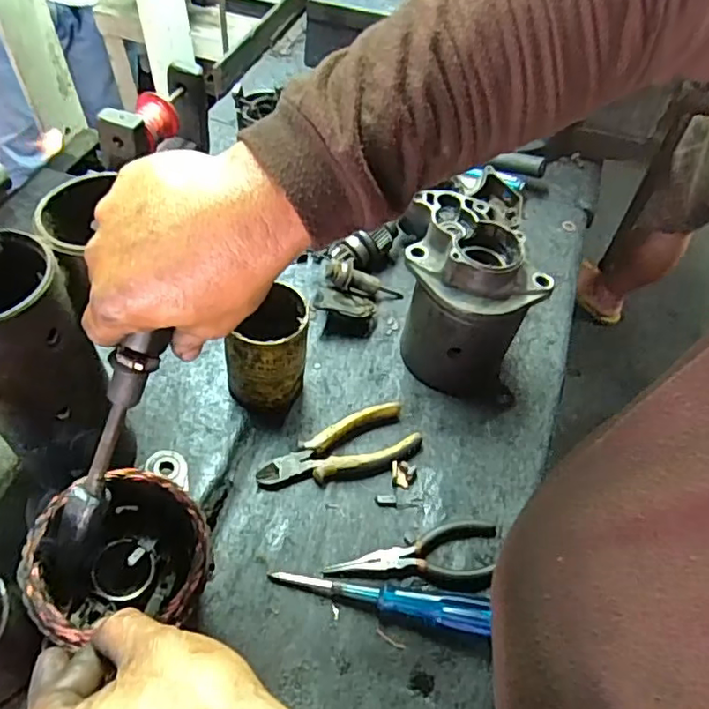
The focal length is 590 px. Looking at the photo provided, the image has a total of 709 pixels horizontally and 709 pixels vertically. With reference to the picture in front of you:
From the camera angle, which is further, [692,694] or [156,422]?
[156,422]

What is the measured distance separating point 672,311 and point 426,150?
1.912 metres

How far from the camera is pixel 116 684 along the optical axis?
0.869 feet

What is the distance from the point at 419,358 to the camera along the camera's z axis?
1.981ft

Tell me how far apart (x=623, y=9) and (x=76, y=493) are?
412 millimetres

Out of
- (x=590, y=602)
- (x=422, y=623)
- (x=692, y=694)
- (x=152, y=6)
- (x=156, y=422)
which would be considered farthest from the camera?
(x=152, y=6)

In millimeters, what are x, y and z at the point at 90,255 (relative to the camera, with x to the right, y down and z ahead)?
(-129, -48, 286)

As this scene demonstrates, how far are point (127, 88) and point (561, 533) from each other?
1406 millimetres

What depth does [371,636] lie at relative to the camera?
0.477m

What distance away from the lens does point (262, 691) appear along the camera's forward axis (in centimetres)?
27.1

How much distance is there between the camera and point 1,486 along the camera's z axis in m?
0.521

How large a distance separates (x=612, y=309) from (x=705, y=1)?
165.5cm

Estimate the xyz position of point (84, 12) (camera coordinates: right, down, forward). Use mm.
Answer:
(-583, -737, 1265)

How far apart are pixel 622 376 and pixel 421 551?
1404 millimetres

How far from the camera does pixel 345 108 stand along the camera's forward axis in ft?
0.859

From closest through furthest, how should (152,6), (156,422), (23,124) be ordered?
(156,422) < (152,6) < (23,124)

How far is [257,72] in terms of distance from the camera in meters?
0.962

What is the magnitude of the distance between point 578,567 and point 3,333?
1.120 feet

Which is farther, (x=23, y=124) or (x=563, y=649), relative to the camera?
(x=23, y=124)

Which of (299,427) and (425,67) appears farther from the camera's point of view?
(299,427)

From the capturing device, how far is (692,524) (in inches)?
9.22

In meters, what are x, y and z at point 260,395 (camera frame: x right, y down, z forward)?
(-0.090, 0.039, 0.563)

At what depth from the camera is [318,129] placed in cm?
26.0
